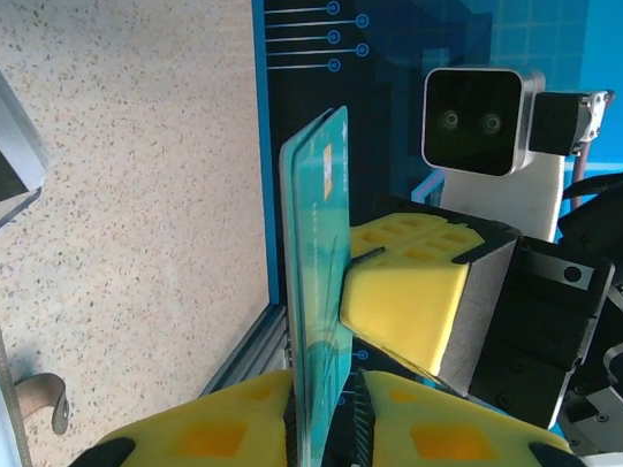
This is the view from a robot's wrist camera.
Question: How far from the surface at x=8, y=397 is the surface at x=347, y=67?
a. 53.2 centimeters b. 106.0 centimeters c. 211.2 centimeters d. 26.7 centimeters
Answer: a.

Question: Would you say the surface at x=74, y=131 lies more than 40 centimeters from where the camera is?
a. Yes b. No
Answer: b.

Question: The surface at x=270, y=48 closer than 100 centimeters to the lens?
a. Yes b. No
Answer: a.

Question: I'd like the distance from the camera to the surface at x=347, y=67.
a. 61.0 centimeters b. 124.8 centimeters c. 87.3 centimeters d. 42.7 centimeters
Answer: a.

Question: How far would I have to move to get from the surface at x=128, y=206 to the surface at x=487, y=385 in a straight line?
a. 7.7 centimeters b. 27.0 centimeters c. 11.7 centimeters d. 17.8 centimeters
Answer: b.

Question: Of the surface at x=267, y=298 and the surface at x=128, y=206, which has the smaller depth?
a. the surface at x=128, y=206 b. the surface at x=267, y=298
Answer: a.

Question: Tell me the distance between the camera and the surface at x=8, y=397.
a. 23.0 centimeters b. 32.5 centimeters
Answer: a.

Question: What is the depth value of the surface at x=487, y=385?
a. 5.1 centimeters b. 16.9 centimeters c. 9.3 centimeters d. 2.8 centimeters
Answer: b.

